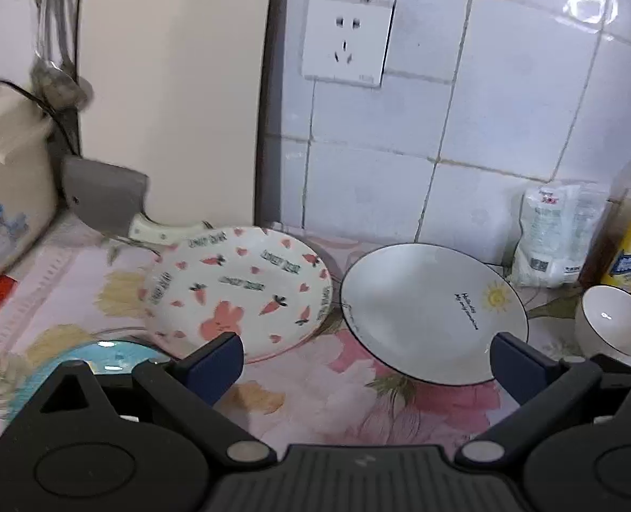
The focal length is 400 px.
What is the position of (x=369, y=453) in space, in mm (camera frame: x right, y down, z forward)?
(8, 33, 61)

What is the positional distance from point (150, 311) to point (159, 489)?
1.181 ft

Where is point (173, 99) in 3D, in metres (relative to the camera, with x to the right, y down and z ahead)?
(-0.171, -0.180, 0.424)

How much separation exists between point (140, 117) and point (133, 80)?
0.049m

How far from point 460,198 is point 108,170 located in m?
0.464

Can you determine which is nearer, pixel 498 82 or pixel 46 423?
pixel 46 423

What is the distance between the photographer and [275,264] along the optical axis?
0.470m

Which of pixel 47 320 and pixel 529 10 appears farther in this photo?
pixel 47 320

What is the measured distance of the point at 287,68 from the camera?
419 mm

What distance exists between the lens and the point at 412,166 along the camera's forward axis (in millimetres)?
465

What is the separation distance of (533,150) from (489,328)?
0.718ft

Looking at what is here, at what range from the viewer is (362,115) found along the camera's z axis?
43.9cm

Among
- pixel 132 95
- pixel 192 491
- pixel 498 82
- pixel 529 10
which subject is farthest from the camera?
pixel 132 95

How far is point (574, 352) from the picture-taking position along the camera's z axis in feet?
1.276

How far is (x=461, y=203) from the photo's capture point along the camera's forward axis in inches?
18.85

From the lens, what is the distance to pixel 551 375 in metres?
0.093

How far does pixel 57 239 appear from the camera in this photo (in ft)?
1.592

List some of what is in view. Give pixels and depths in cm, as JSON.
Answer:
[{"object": "flowered counter cloth", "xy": [304, 394], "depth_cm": 35.0}, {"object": "cleaver", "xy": [106, 198], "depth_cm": 49.1}, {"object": "salt bag", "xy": [556, 233], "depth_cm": 42.7}, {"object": "pink rabbit-and-carrot plate", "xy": [240, 287], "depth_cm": 44.3}, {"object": "light blue dish", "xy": [95, 359], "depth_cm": 32.9}, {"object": "wall socket", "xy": [347, 40], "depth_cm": 38.2}]
